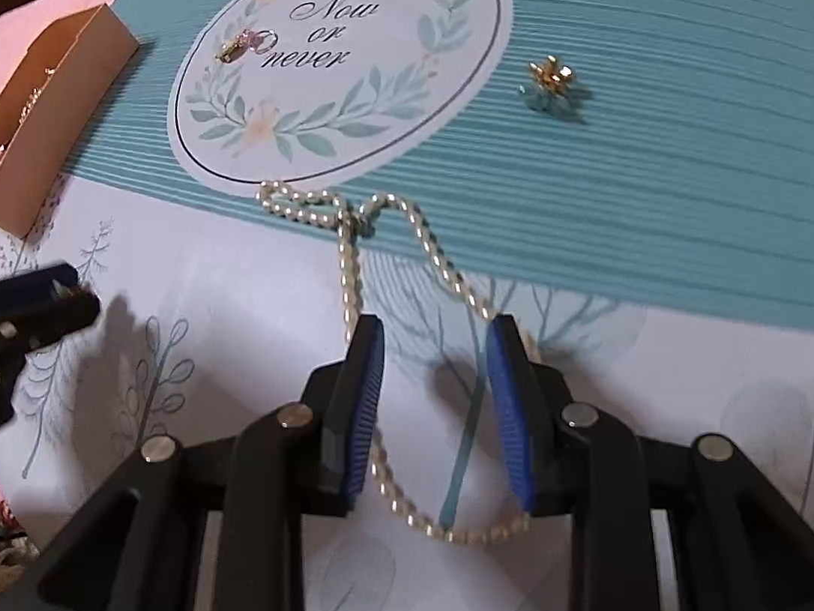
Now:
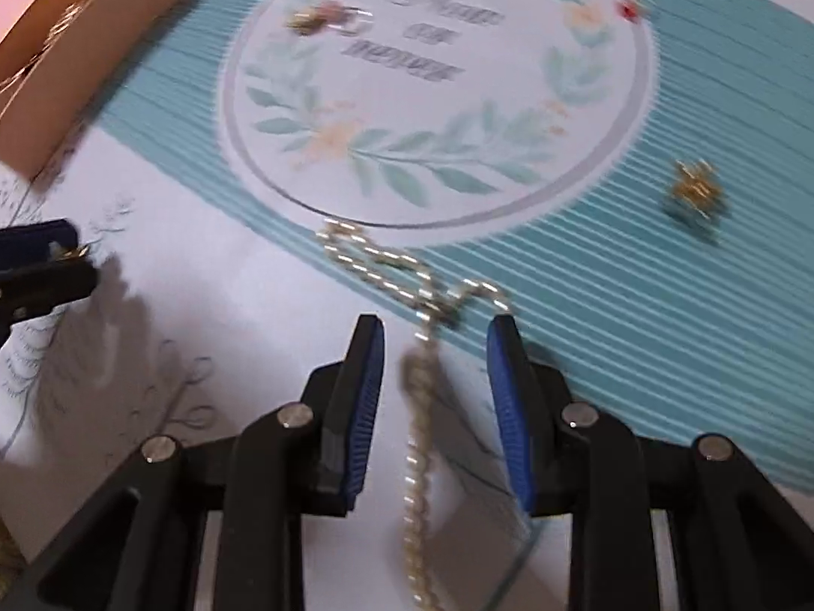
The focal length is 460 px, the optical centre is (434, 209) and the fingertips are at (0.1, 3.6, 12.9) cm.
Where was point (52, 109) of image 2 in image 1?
[33, 177]
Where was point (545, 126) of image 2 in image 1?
[423, 74]
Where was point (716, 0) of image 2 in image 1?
out of view
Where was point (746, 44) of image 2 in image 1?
out of view
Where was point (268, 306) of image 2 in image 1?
[225, 264]
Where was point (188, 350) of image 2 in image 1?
[168, 320]
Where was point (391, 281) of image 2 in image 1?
[315, 214]
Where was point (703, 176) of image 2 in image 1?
[553, 70]
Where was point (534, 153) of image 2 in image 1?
[415, 95]
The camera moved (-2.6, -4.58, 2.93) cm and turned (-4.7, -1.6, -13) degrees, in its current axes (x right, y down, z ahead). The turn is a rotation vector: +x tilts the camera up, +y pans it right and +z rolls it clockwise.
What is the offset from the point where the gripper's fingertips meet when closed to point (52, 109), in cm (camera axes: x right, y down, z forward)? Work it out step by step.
Match in image 1: (33, 177)
Lens distortion: too large to triangulate
Estimated depth ~ 19.8 cm
Right of the camera ~ -22.8 cm
Down from the camera ~ -6.0 cm
Offset = (right, down, depth) - fingertips = (-22.8, -6.0, 19.8) - (0.1, 3.6, 12.9) = (-22.9, -9.6, 6.9) cm
Would closing now pinch that exact spot? no
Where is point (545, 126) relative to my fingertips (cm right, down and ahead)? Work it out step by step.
Match in image 1: (423, 74)
Lens distortion: small
Without the rotation = (423, 74) rotated by (4.7, 1.6, 13) degrees = (471, 35)
Shift in y = 35 - 126 = -91 px
Pixels from centre = 35 - 209 = -174 px
Depth = (focal length * move down - pixels from centre * move ahead) / shift = (460 * (-4.58) - (-174) * 2.93) / (-91) = (-2106.8 - (-509.82)) / (-91) = -1596.98 / (-91) = 17.5 cm
Right of the camera ~ 4.4 cm
Down from the camera ~ -3.3 cm
Offset = (right, down, depth) - fingertips = (4.4, -3.3, 17.5) - (0.1, 3.6, 12.9) = (4.3, -6.9, 4.6) cm
Would closing now pinch that exact spot? no
